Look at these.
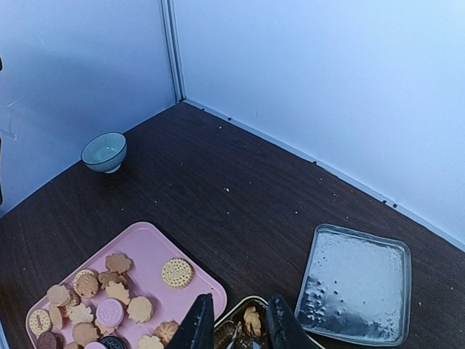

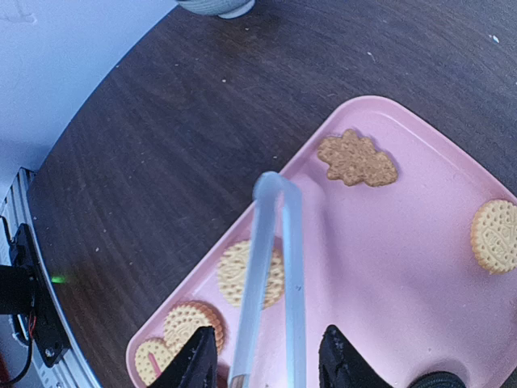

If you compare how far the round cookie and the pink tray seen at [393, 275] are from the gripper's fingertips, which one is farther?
The round cookie.
